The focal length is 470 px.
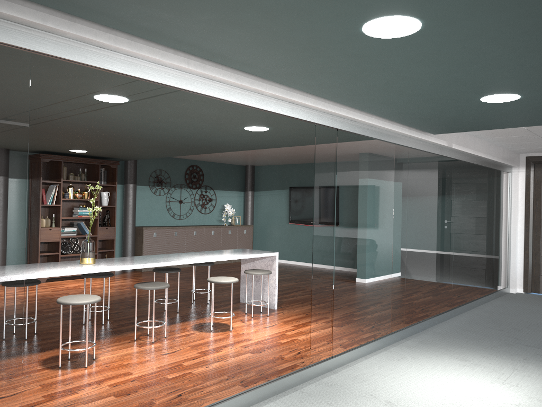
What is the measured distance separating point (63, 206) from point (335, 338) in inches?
231

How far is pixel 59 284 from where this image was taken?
710 centimetres

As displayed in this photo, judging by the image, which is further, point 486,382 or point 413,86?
point 486,382

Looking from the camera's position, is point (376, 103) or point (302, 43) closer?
point (302, 43)

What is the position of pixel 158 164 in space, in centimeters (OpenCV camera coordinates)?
(-225, -79, 939)

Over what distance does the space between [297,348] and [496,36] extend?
3015 mm

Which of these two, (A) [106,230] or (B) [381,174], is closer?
(B) [381,174]

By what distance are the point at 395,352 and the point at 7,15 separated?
3.75 meters

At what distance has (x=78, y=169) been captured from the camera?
8.07m

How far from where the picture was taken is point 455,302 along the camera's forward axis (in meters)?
5.67

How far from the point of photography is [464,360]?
3.96 m

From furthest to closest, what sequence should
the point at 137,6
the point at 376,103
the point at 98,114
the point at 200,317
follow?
the point at 200,317
the point at 98,114
the point at 376,103
the point at 137,6

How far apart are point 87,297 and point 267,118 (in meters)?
2.10

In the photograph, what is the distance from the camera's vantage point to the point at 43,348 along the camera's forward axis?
4.00 meters

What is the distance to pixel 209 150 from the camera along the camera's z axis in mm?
6683

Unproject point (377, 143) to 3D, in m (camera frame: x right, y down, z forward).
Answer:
(0.95, -0.53, 4.17)

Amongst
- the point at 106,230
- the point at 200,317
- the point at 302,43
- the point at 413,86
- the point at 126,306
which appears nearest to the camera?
the point at 302,43

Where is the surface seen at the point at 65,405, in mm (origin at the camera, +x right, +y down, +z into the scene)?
(-1266, 1246, 2897)

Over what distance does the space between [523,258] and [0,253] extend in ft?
24.6

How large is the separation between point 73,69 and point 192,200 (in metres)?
7.36

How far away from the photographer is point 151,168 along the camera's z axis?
9256 millimetres

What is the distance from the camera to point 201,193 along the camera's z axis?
33.5 ft

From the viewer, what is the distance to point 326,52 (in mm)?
2341
